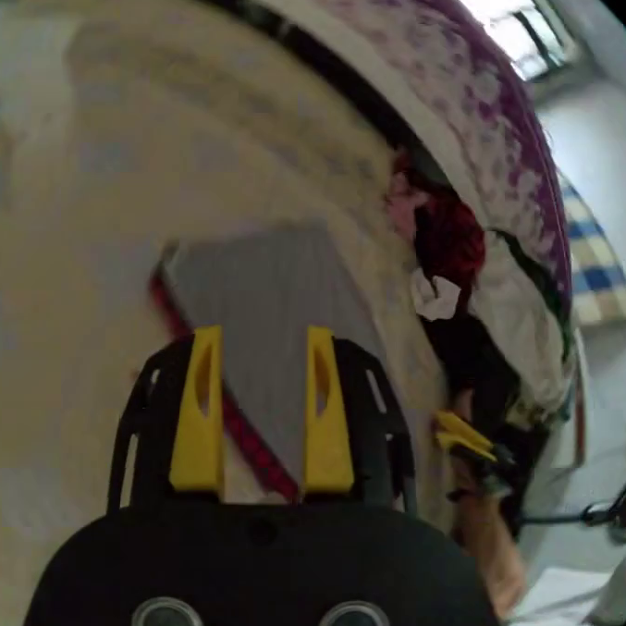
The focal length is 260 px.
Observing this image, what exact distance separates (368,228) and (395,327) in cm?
23.4

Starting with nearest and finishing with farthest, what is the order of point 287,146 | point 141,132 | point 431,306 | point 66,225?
point 66,225, point 141,132, point 287,146, point 431,306

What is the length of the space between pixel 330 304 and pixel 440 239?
0.53 meters

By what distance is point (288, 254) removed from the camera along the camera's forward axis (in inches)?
14.19

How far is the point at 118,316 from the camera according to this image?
19.0 centimetres

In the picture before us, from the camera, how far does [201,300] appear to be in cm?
24.9

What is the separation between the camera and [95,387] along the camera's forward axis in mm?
158

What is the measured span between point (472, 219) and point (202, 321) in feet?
2.83

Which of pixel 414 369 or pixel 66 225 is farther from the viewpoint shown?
pixel 414 369

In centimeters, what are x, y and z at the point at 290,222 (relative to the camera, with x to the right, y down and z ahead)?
(-3.2, -14.0, 38.9)

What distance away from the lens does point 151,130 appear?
0.864 ft

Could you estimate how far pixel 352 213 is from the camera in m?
0.55

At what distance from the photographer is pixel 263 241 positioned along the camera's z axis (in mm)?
334

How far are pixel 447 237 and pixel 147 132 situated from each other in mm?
773

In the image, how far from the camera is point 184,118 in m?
0.31

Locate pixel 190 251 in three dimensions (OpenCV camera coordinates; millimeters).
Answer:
(-130, -69, 257)

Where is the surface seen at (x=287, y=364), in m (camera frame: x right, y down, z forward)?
(-0.030, 0.061, 0.304)

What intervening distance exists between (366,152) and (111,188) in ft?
2.22

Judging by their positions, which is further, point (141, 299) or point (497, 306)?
point (497, 306)

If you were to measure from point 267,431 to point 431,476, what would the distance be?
0.50 m

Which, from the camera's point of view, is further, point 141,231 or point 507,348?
point 507,348

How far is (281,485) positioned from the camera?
0.820 ft

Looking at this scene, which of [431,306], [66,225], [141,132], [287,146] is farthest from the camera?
[431,306]
